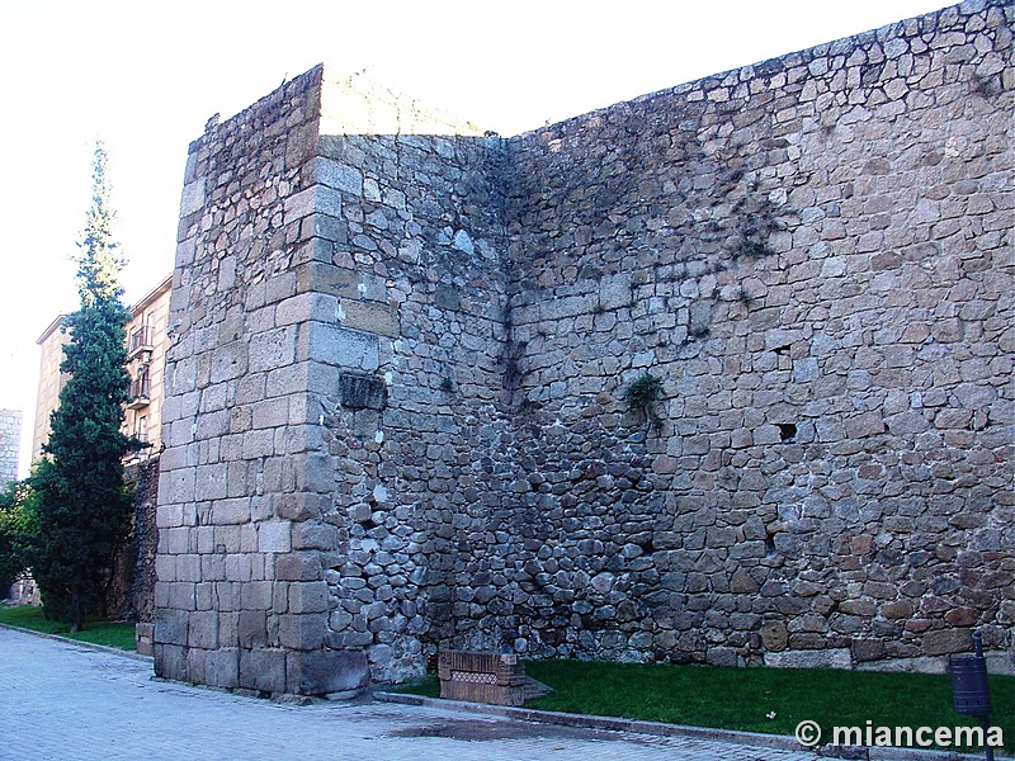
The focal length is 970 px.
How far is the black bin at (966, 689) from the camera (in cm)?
535.5
